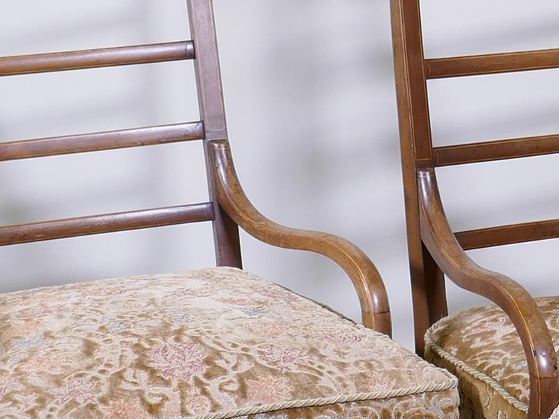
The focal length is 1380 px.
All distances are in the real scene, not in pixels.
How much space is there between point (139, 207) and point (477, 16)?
70cm

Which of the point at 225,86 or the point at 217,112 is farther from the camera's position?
the point at 225,86

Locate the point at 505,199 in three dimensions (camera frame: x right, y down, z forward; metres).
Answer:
(0.43, -0.02, 2.60)

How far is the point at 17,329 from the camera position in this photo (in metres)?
1.73

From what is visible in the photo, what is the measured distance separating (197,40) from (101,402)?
0.74 m

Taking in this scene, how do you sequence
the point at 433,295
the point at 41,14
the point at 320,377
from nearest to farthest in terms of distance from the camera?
the point at 320,377, the point at 433,295, the point at 41,14

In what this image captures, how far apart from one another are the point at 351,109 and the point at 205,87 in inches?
20.8

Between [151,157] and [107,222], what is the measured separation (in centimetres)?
47

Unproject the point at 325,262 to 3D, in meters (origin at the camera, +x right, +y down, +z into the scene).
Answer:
(0.09, 0.10, 2.61)

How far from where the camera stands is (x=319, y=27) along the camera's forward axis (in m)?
2.50

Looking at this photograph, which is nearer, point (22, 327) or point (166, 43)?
point (22, 327)

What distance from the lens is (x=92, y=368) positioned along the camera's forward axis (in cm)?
157

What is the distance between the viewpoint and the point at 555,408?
1.50 m

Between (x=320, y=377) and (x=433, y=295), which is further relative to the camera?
(x=433, y=295)

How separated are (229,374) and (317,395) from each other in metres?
0.10

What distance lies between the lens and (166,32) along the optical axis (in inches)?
97.2

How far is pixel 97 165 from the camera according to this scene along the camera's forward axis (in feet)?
8.25

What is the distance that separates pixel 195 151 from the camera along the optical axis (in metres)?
2.50

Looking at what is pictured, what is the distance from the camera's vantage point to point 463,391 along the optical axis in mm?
1761

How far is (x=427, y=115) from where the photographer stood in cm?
191

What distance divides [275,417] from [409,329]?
3.84ft

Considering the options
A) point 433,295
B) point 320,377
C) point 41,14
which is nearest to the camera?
point 320,377

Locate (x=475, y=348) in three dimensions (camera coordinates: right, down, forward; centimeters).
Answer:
(25, 18, 174)
